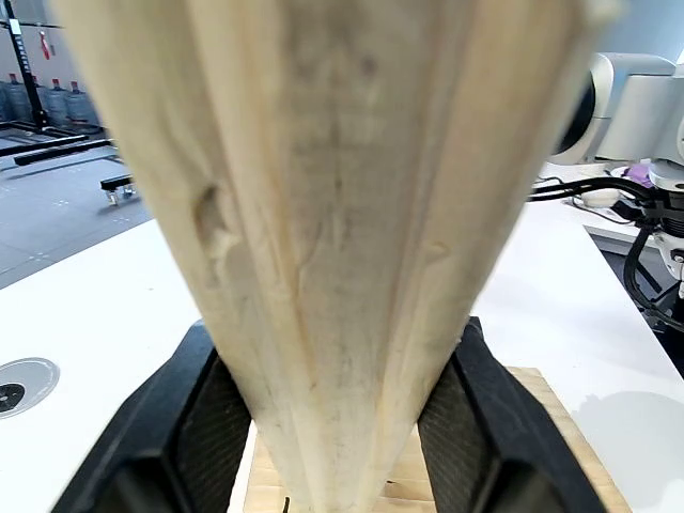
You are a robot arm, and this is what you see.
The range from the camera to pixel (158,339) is 31.2 cm.
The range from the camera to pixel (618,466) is 25.3 cm.
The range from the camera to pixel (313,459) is 8.0 cm.
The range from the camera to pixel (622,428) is 28.4 cm.
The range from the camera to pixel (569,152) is 19.5 cm.
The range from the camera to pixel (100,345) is 29.8 cm.
